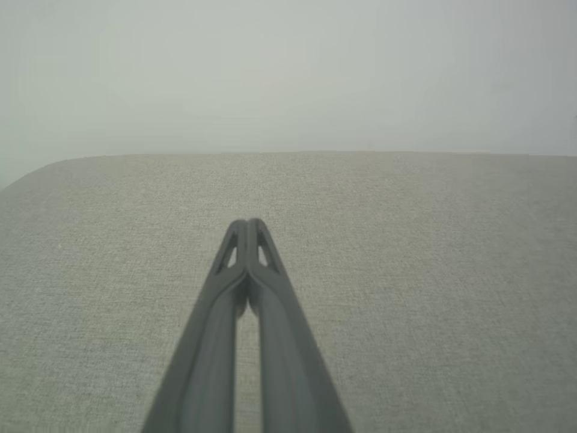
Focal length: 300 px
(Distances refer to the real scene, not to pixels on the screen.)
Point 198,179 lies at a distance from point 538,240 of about 380 millimetres.
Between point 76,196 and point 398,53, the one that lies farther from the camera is point 398,53.
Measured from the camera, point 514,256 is 280 millimetres away.
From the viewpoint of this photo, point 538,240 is 301 millimetres away.
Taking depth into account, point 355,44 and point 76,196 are 554 millimetres apart.
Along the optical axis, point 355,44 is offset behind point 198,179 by 185 millimetres.
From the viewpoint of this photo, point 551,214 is 336 millimetres away.
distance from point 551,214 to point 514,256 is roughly 106 millimetres
